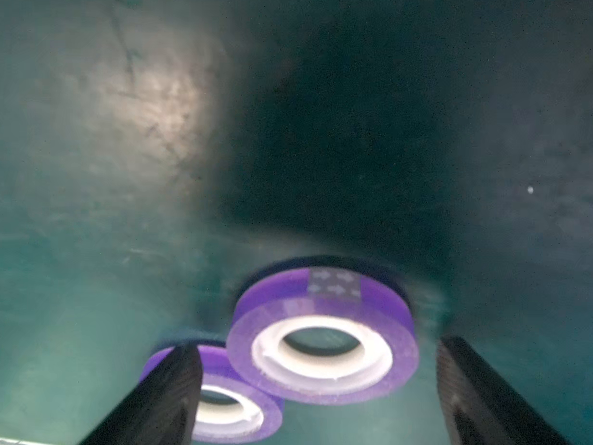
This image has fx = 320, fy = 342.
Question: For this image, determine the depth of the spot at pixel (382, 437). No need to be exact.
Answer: about 6in

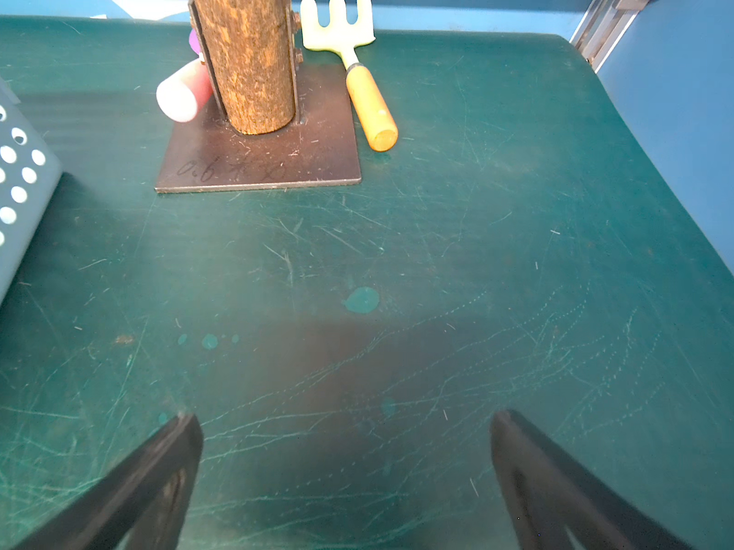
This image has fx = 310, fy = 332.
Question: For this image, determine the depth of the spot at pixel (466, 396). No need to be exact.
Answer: about 7in

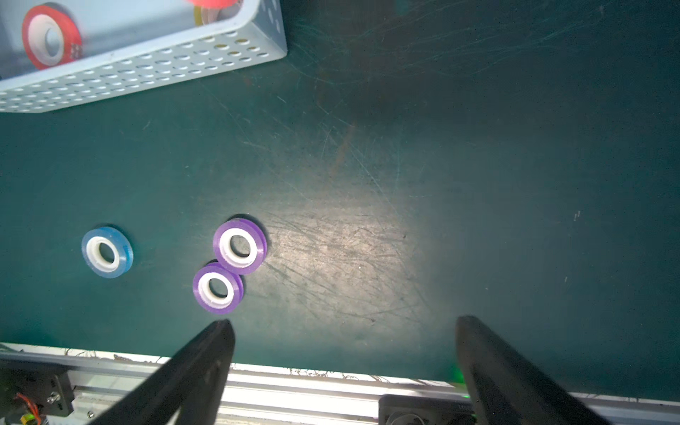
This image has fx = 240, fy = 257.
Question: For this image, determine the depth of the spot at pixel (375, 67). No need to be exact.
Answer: about 8in

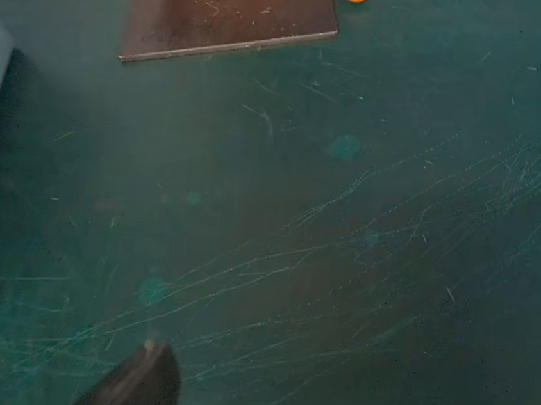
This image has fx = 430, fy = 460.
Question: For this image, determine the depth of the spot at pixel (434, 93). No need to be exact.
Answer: about 11in

